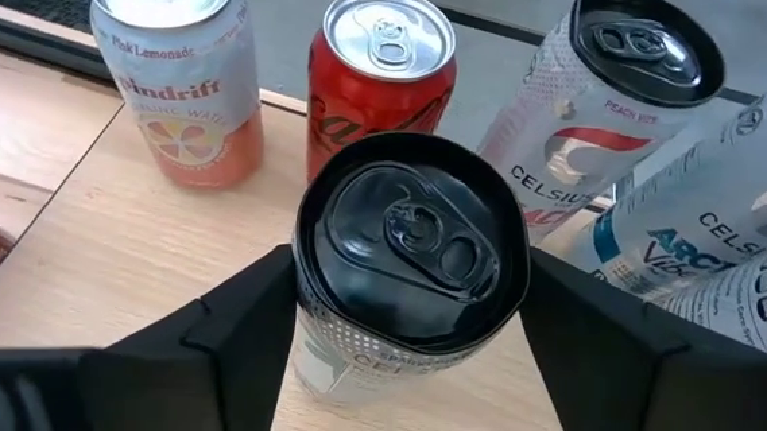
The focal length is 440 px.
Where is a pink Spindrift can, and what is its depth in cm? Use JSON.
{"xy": [173, 68], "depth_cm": 17.5}
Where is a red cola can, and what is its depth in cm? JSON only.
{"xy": [383, 68], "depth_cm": 16.8}
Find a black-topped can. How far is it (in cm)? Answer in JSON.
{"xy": [410, 249], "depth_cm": 9.1}
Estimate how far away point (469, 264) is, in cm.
9.3
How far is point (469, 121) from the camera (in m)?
1.457
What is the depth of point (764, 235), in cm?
16.7
